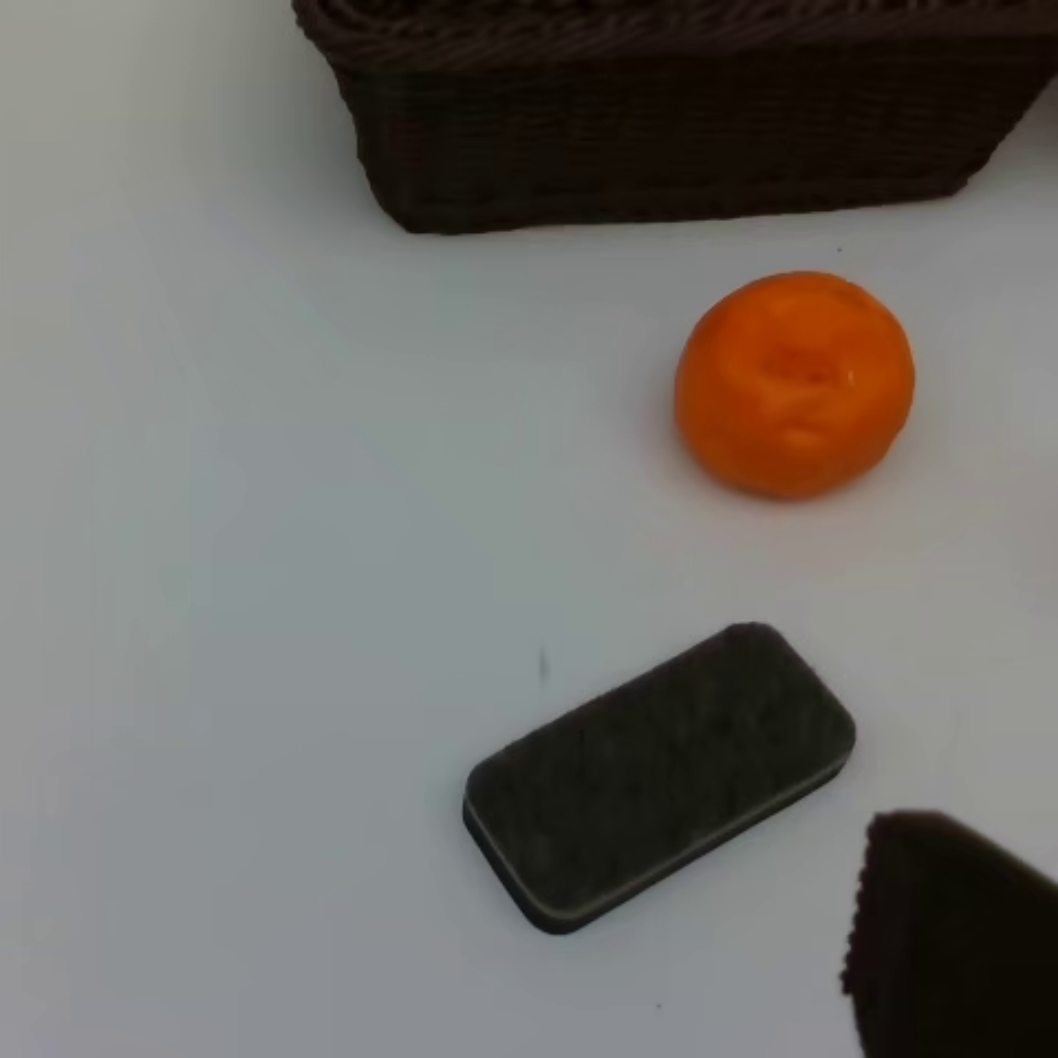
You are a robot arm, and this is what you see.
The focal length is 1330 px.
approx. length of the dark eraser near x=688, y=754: 11 centimeters.
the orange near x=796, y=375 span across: 7 centimeters.
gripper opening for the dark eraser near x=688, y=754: 5 centimeters.
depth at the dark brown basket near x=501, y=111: 46 centimeters.
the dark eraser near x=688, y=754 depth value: 38 centimeters.
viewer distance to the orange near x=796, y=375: 42 centimeters.
